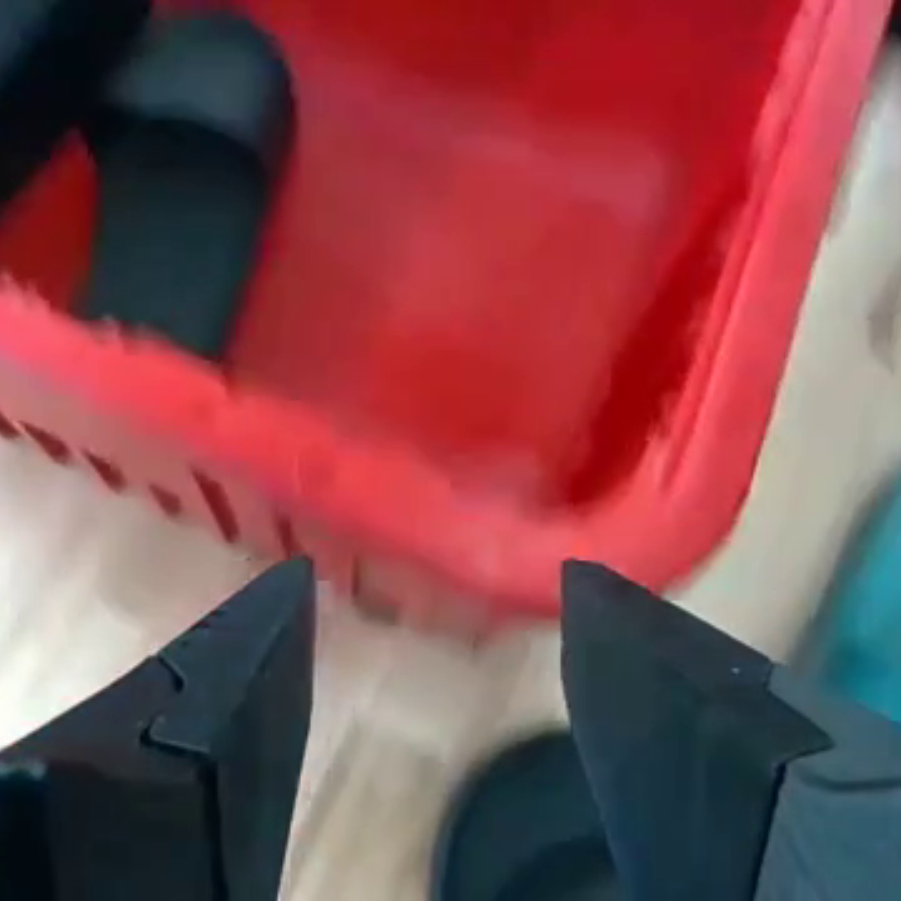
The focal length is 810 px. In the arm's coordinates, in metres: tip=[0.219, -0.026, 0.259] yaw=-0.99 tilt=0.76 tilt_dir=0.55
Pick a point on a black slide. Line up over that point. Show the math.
Black slide: pixel (188, 128)
Where the gripper would land: (384, 747)
Error right in the picture ≈ -0.101 m
Error up in the picture ≈ 0.298 m
Picture right, in the arm's axes = (cos(yaw), sin(yaw)) = (cos(-0.99), sin(-0.99)) = (0.549, -0.836)
Picture up, in the arm's axes = (-sin(yaw), cos(yaw)) = (0.836, 0.549)
Move = error right × picture right + error up × picture up = -0.101 × (0.549, -0.836) + 0.298 × (0.836, 0.549) = (0.194, 0.248) m
New position = tip + move = (0.219, -0.026) + (0.194, 0.248) = (0.413, 0.222) m
Length of the move = √(0.194² + 0.248²) = 0.315 m
Lined up already (within 0.02 m)? 0.315 ≥ 0.02, so no
